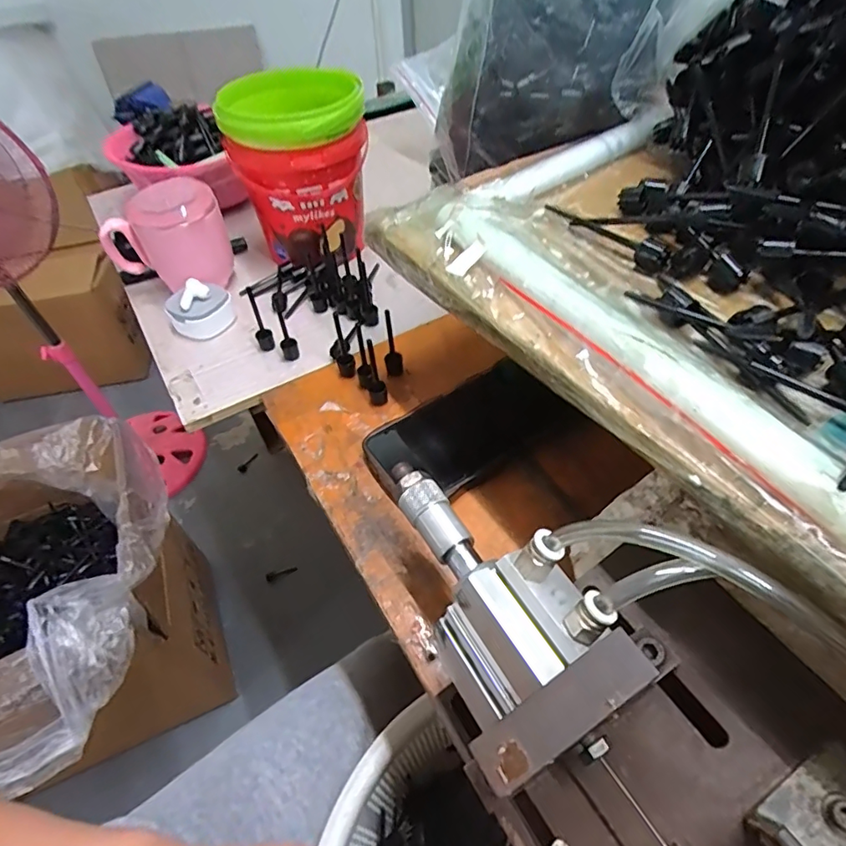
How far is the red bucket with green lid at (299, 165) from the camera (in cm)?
52.5
